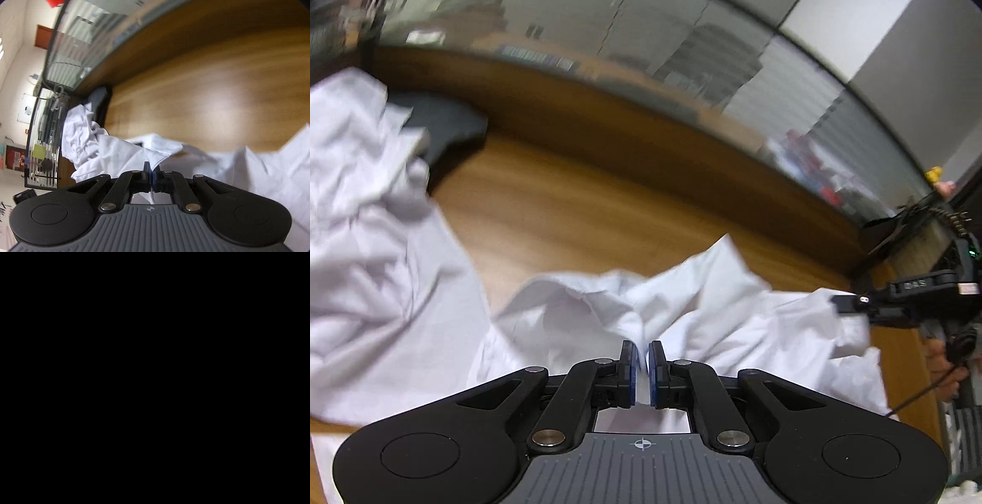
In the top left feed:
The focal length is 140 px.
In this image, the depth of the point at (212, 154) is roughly 9.6 inches.
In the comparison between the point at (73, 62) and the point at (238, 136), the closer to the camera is the point at (238, 136).
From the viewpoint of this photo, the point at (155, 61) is 16.4 inches away.
